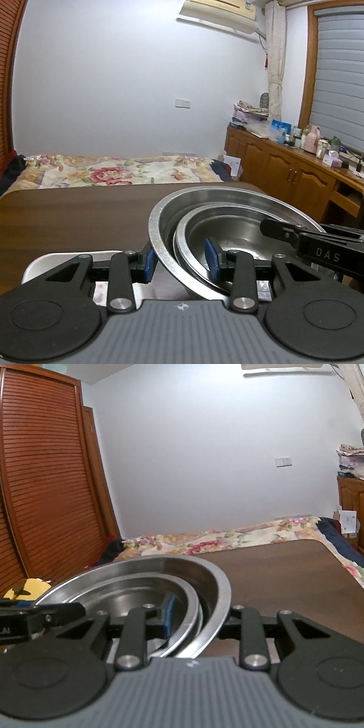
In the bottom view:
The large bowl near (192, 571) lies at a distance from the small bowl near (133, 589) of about 0.054 m.
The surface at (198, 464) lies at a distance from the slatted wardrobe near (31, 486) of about 1.540 m.
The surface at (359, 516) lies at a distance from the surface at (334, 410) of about 1.108 m.
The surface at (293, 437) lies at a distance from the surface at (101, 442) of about 2.025 m.
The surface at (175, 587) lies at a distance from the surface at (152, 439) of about 2.187 m.
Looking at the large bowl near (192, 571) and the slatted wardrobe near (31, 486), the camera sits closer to the large bowl.
